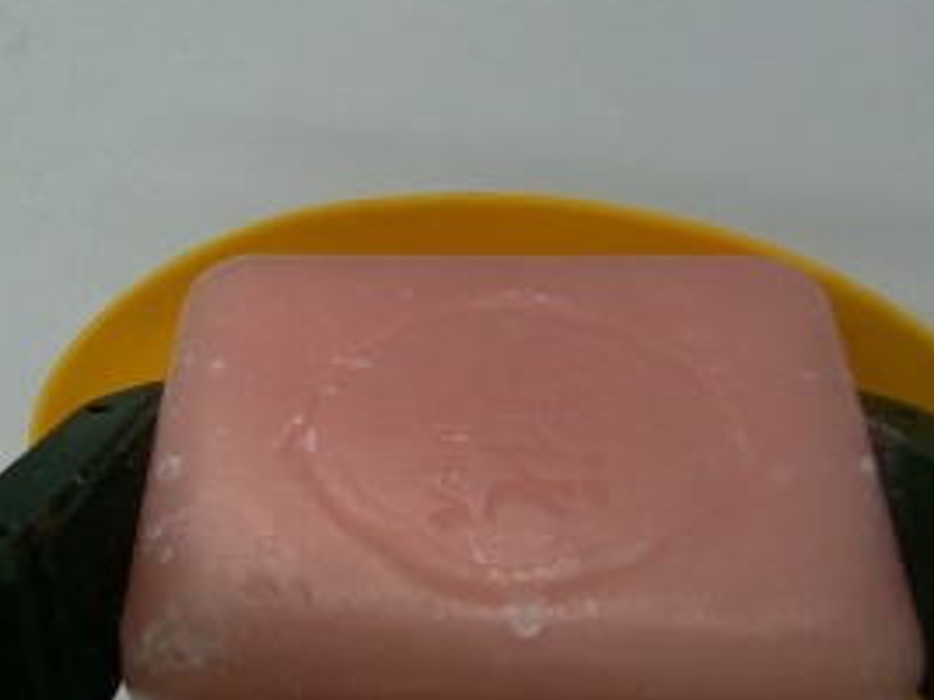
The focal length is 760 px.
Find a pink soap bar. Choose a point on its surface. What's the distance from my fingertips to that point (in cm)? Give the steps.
Where the fingertips would meet: pixel (485, 439), depth ~ 11.2 cm
Pink soap bar: pixel (515, 516), depth ~ 7.0 cm
Ahead = object depth - fingertip depth = 7.0 - 11.2 = -4.2 cm
Right of the fingertips ~ -0.1 cm
Down from the fingertips ~ 0.5 cm
Straight-line distance = sqrt(ahead**2 + right**2 + down**2) = sqrt((-4.2)**2 + (-0.1)**2 + 0.5**2) = 4.2 cm
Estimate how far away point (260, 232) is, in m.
0.097
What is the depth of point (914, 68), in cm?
15.9
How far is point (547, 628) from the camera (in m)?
0.065
